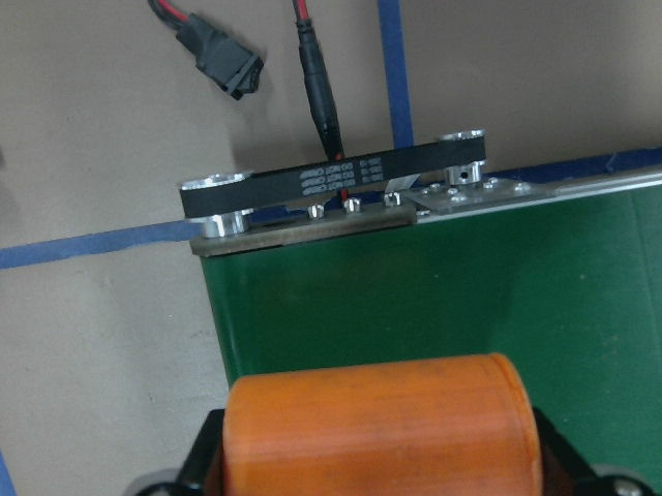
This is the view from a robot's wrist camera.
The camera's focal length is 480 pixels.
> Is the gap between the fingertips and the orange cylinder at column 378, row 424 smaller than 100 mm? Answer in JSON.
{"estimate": true}
